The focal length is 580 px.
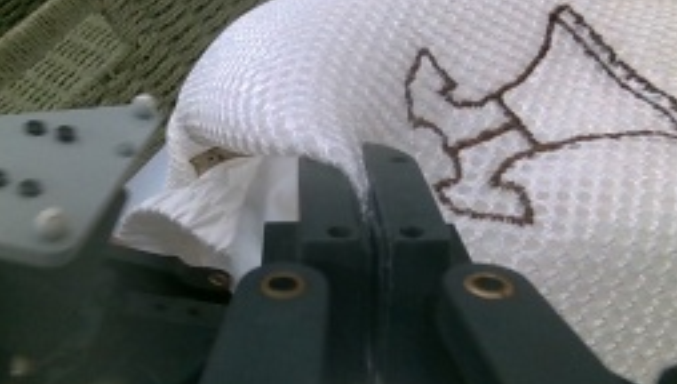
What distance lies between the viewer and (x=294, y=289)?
0.070m

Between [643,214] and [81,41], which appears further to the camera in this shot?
[81,41]

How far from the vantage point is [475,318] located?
2.55 inches

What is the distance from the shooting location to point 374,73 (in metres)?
0.148

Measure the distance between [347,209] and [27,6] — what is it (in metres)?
0.540

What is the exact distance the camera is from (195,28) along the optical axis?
0.365 m

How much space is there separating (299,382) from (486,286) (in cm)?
2.9

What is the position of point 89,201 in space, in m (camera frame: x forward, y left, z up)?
(0.120, 0.053, -0.002)

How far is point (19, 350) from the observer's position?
0.139m

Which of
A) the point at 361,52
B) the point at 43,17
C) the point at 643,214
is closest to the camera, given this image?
the point at 643,214

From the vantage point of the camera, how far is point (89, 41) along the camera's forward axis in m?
0.315

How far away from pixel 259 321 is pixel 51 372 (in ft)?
0.355

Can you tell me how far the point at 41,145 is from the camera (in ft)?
0.417

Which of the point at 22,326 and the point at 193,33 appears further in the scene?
the point at 193,33

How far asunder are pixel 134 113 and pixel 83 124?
1.3 centimetres

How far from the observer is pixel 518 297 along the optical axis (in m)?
0.069

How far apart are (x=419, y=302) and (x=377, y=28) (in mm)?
93

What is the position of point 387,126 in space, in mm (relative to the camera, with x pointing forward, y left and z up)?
(138, -12, 16)

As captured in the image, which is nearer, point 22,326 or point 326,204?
point 326,204

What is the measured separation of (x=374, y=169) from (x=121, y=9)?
28.0cm

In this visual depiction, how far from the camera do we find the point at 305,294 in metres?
0.067

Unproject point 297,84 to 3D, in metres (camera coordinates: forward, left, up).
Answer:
(0.128, 0.009, 0.024)

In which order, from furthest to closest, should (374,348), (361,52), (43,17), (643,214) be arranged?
(43,17), (361,52), (643,214), (374,348)
